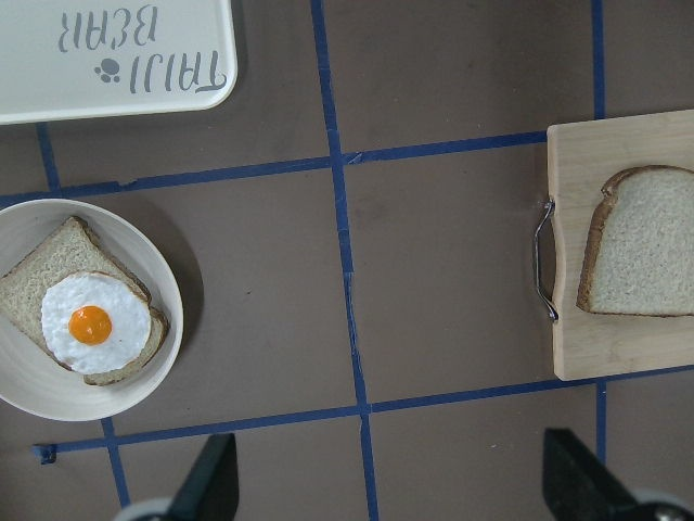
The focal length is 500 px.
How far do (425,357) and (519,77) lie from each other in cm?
26.6

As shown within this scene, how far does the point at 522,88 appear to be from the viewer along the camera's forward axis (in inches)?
17.28

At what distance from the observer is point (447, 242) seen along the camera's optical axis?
0.462m

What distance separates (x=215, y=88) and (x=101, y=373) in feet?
0.889

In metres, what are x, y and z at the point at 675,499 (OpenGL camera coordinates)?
(0.342, -0.252, -0.525)

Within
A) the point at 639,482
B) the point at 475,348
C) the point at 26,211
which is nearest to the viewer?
the point at 26,211

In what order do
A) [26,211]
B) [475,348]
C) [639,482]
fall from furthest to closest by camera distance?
[639,482] > [475,348] > [26,211]

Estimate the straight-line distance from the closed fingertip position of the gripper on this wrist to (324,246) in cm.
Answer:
30.7

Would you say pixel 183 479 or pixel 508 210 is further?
pixel 183 479

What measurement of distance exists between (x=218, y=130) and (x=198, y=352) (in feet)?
0.667

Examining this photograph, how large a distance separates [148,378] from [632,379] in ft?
1.528

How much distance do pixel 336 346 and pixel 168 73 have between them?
0.281 m

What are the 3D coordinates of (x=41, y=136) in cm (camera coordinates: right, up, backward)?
(-26.2, 10.6, -42.8)

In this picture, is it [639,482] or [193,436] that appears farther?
[639,482]

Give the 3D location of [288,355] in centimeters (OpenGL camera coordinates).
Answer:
(-5.7, -8.9, -47.6)

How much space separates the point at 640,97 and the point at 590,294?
0.593 feet

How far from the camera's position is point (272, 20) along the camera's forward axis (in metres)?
0.419

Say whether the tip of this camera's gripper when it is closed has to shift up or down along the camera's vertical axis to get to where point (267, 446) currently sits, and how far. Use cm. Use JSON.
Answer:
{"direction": "down", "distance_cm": 12.4}

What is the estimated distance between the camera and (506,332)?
48.2 centimetres

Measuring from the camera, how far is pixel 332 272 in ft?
1.517

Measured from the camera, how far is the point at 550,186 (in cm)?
45.0

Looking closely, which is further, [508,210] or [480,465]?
[480,465]

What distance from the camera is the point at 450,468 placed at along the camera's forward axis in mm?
507

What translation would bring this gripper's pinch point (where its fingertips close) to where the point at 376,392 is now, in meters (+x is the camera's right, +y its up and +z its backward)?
(0.015, -0.070, -0.327)

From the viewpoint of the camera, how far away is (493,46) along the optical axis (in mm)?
431

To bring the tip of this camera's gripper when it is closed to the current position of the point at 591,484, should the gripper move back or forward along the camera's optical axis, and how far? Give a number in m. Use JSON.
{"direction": "back", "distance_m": 0.045}

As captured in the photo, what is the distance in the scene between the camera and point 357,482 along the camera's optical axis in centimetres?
50.5
